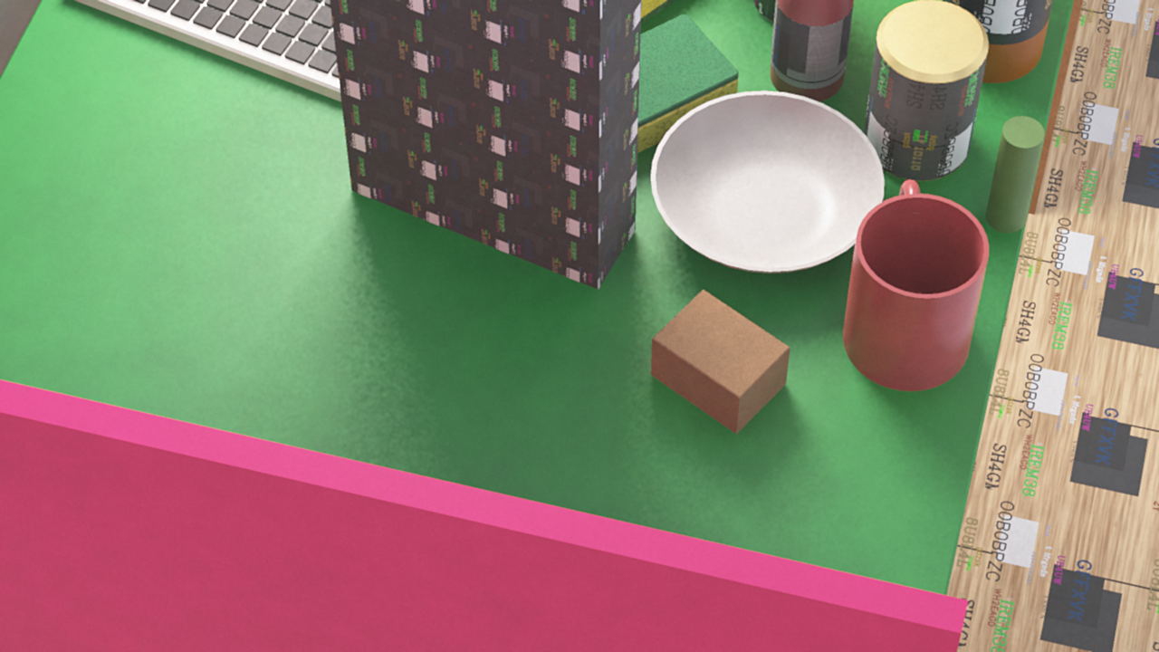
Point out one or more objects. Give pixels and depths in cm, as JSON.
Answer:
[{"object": "bowl", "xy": [766, 181], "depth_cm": 178.4}, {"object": "box", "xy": [719, 360], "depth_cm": 164.8}]

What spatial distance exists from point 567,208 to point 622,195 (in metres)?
0.044

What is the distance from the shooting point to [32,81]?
6.050 ft

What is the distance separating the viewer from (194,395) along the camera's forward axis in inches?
66.28

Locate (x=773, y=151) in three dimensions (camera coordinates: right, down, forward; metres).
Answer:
(0.135, -0.121, 1.795)

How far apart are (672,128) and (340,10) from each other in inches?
10.32

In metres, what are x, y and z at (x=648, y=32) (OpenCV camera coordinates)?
(0.049, -0.207, 1.826)

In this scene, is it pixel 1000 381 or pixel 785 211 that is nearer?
pixel 785 211

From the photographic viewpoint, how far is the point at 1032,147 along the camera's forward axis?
1.690 metres

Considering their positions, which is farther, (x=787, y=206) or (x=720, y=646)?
(x=787, y=206)

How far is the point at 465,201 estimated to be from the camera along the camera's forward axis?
68.03 inches

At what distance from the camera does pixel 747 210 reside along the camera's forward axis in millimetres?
1769

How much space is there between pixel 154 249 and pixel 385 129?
183 mm

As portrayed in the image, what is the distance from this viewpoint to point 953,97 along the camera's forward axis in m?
1.717

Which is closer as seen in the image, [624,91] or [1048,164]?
[624,91]

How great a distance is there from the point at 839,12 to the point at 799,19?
2.8 centimetres

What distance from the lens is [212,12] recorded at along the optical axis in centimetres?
186.0

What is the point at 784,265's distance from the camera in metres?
1.728
